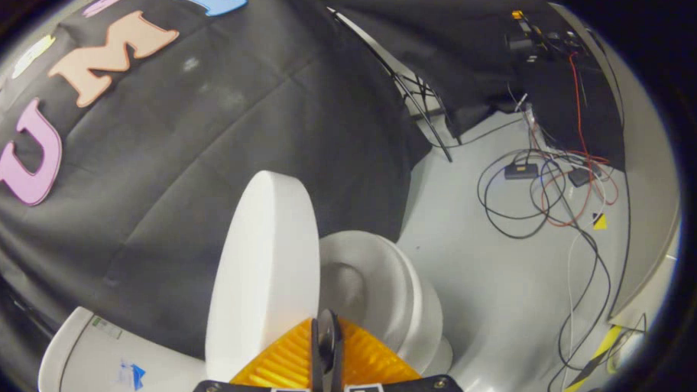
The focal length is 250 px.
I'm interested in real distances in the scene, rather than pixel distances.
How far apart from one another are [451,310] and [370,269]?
42.6 centimetres

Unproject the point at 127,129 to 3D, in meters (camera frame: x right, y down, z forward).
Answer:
(-0.555, -0.228, 0.440)

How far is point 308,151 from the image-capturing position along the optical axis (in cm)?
69.7

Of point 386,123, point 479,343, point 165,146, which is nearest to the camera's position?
point 479,343

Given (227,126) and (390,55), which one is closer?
(227,126)

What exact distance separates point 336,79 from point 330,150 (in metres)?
0.278

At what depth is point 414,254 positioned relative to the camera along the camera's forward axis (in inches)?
30.93

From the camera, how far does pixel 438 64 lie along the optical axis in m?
0.884

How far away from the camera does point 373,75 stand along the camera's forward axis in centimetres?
86.7

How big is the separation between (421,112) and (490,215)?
0.612m

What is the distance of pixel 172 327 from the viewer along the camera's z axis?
0.514 meters

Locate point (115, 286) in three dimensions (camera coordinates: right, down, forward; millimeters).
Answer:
(-647, 266, 425)

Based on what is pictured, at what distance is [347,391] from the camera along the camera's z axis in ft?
0.187

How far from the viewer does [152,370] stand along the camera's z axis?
0.218 meters

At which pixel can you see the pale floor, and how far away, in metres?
(499, 277), 0.533 metres

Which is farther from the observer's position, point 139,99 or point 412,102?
point 412,102

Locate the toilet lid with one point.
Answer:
[265,269]

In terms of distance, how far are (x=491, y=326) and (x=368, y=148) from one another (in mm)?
695

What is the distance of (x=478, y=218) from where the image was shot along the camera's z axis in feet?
2.373
